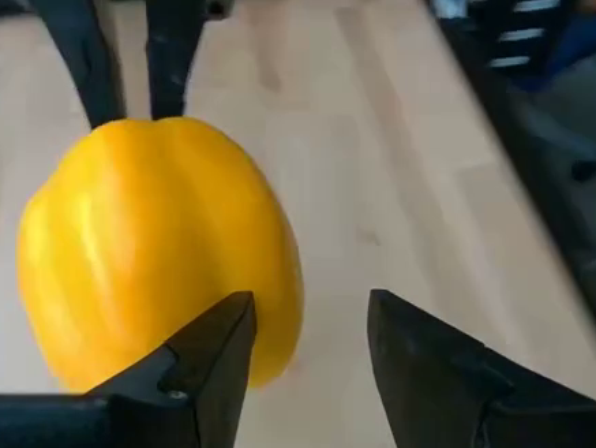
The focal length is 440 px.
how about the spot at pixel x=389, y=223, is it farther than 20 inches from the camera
No.

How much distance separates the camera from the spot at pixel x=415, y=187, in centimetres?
35.6 centimetres from the camera.

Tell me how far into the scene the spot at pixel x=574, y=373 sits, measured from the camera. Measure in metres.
That's 0.270 metres.

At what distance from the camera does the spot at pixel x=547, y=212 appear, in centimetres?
About 33.1 centimetres from the camera.

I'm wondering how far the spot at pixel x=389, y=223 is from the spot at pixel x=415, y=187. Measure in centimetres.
Best guess: 4.4 centimetres.

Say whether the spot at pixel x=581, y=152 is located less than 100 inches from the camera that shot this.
Yes.

